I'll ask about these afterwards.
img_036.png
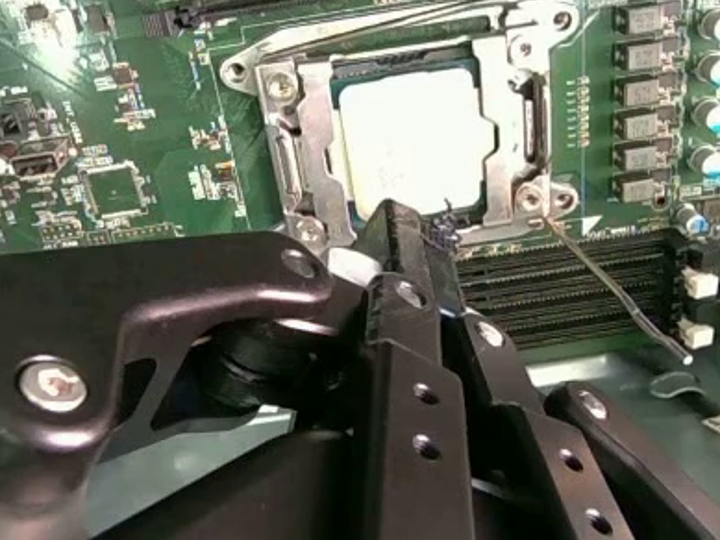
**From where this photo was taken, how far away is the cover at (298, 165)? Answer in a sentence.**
The camera sees the cover at (298, 165) at a depth of 21.9 centimetres.

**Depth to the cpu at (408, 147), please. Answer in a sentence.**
From where the picture was taken, the cpu at (408, 147) is about 21.7 centimetres away.

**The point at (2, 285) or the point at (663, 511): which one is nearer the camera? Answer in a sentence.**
Comparing how far the point at (2, 285) and the point at (663, 511) are from the camera, the nearer is the point at (2, 285).

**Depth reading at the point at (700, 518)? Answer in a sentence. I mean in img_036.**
The range from the camera to the point at (700, 518) is 9.8 centimetres.

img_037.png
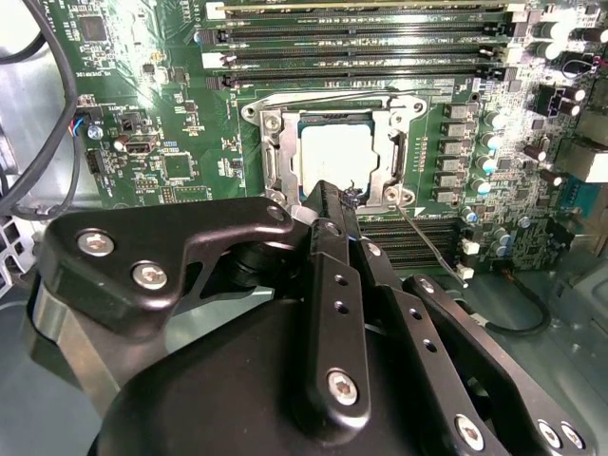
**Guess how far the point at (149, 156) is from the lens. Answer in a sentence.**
The photo places the point at (149, 156) at a depth of 21.7 centimetres.

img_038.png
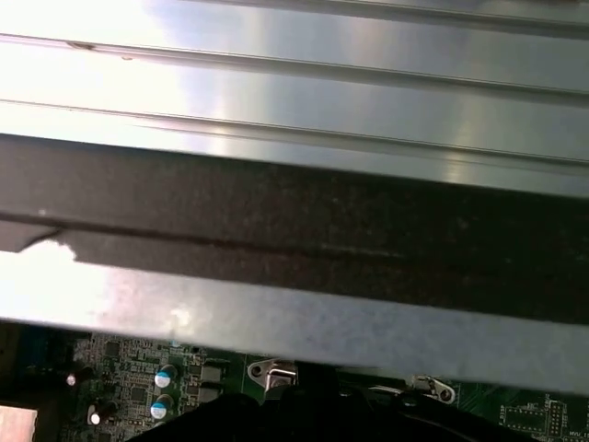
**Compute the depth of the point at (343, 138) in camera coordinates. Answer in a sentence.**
From the look of it, the point at (343, 138) is 21.1 centimetres from the camera.

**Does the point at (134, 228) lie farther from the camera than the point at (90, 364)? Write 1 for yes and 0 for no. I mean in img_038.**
0

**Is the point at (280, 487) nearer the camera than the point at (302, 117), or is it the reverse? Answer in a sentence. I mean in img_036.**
Between the point at (280, 487) and the point at (302, 117), the lens is nearest to the point at (280, 487).

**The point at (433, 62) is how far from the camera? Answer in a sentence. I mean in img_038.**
The photo places the point at (433, 62) at a depth of 20.9 centimetres.

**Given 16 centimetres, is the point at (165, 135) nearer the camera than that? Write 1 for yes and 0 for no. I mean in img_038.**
0

